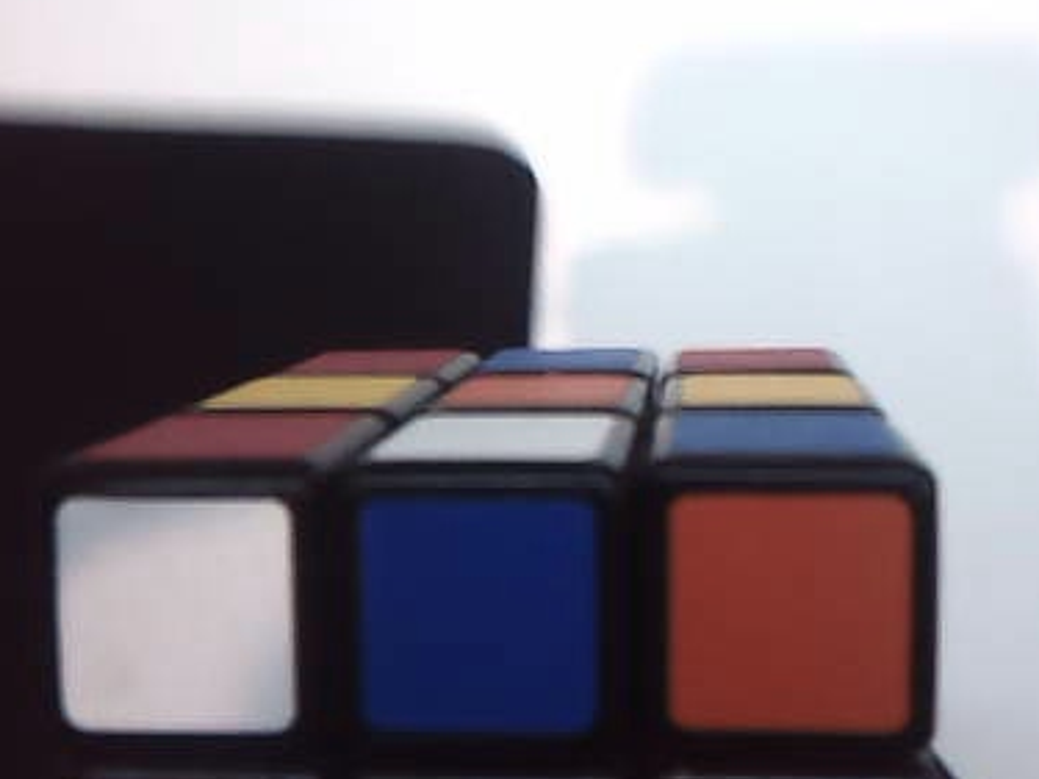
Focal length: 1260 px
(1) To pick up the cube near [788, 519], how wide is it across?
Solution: 0.018 m.
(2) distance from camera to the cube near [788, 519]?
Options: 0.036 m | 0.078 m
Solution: 0.078 m
